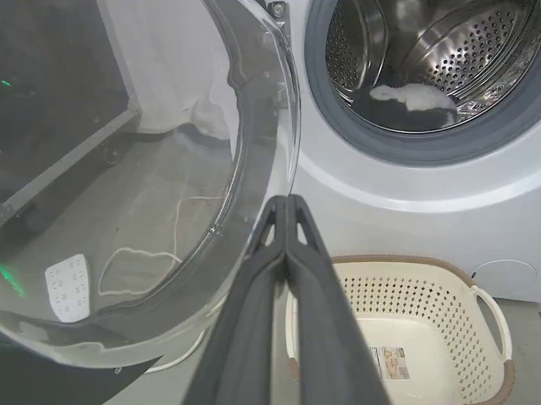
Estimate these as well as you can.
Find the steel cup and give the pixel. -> I can't spot any steel cup.
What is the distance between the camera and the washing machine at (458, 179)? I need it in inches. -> 18.5 inches.
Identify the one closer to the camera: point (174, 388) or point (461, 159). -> Point (461, 159).
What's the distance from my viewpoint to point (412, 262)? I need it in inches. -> 21.4 inches.
